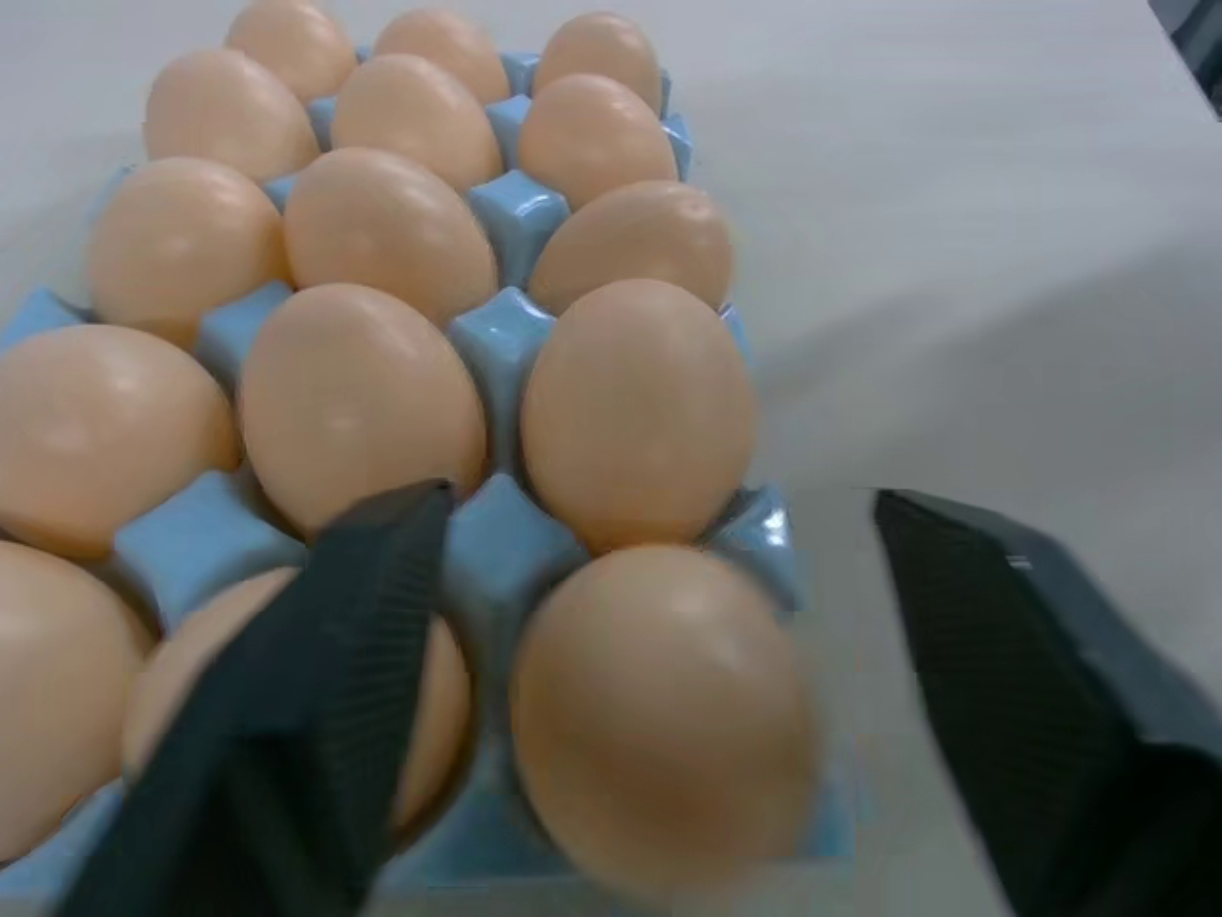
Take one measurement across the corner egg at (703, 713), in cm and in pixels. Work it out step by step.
Physical size ≈ 3.8 cm
Opposite edges: (514, 742), (811, 697)
Size in pixels = √((811 - 514)² + (742 - 697)²) = 300 px
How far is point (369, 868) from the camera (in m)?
0.069
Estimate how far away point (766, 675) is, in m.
0.091
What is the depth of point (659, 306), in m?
0.123
